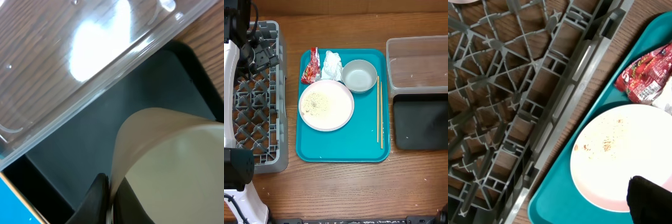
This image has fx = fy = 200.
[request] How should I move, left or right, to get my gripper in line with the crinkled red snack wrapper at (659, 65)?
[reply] Right
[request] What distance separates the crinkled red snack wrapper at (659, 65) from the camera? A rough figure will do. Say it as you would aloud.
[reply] Eleven inches
